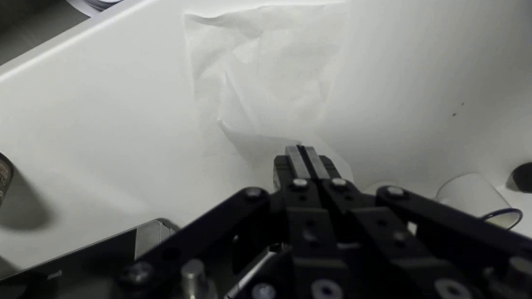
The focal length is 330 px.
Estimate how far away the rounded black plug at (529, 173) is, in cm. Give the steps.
Real span ≈ 5.0 cm
Edge pixels: (529, 162), (529, 192)
Span in pixels = 192 − 162 = 30 px
Depth = focal length × real span ÷ span in pixels = 330 × 5.0 ÷ 30 = 55.0 cm
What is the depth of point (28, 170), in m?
0.396
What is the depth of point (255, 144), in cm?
42.5
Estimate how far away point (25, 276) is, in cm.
54.0
